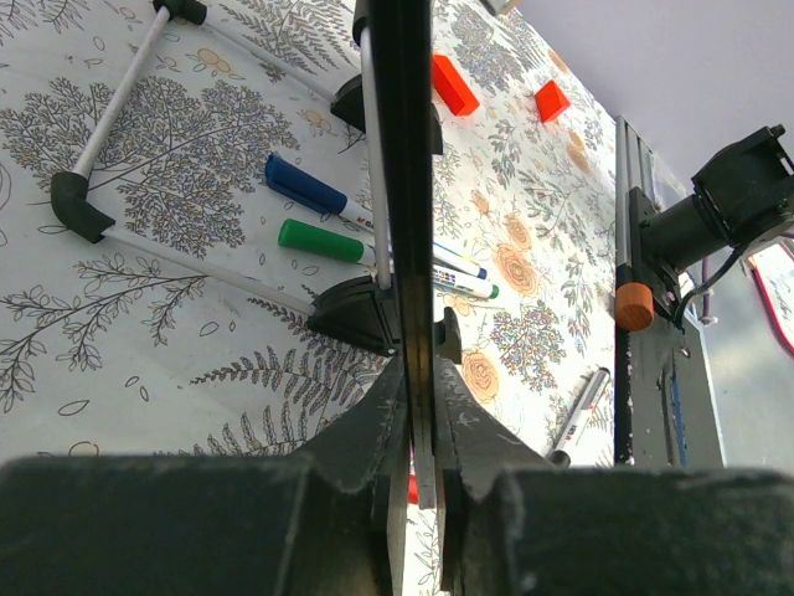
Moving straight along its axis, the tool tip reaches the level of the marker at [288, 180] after 0.123 m.
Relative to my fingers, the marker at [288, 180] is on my left.
